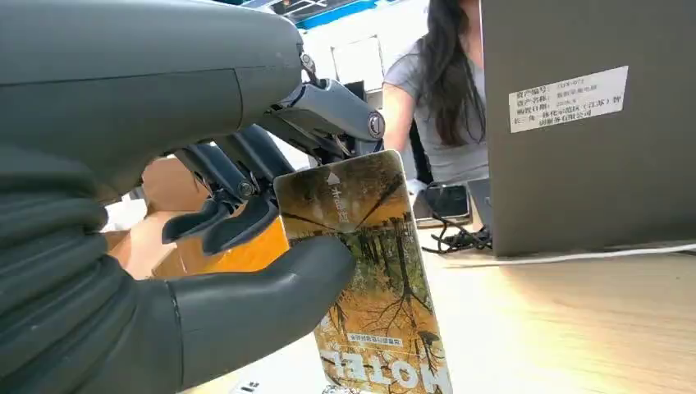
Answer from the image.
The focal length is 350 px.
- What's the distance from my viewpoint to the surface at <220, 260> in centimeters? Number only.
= 25.8
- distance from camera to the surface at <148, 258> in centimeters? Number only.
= 31.7
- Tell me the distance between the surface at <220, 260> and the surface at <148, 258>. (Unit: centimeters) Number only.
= 10.7
